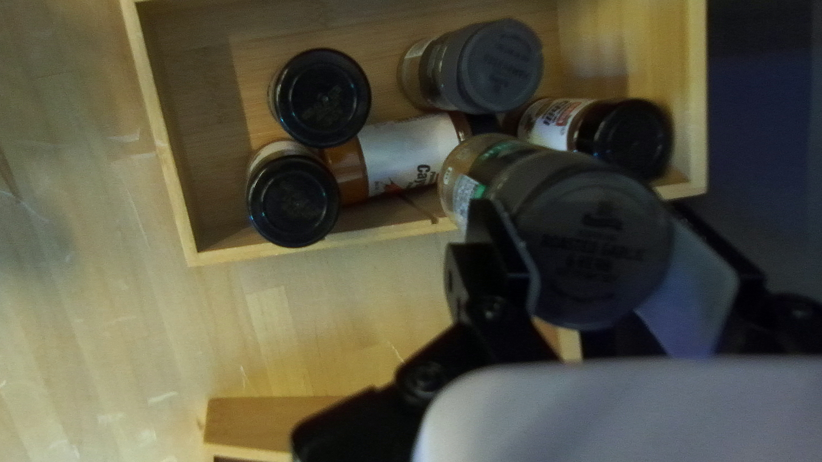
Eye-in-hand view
Question: To set a cup at the far right of the pair in the image, next to which object should it go, the black-capped jar seen at x=468, y=69 or the black-lidded spice jar seen at x=320, y=86?
Answer: the black-capped jar

Question: To get the black-lidded spice jar seen at x=320, y=86 sliding away from the black-capped jar seen at x=468, y=69, which side of it do I hit, left or right, camera view?
Answer: right

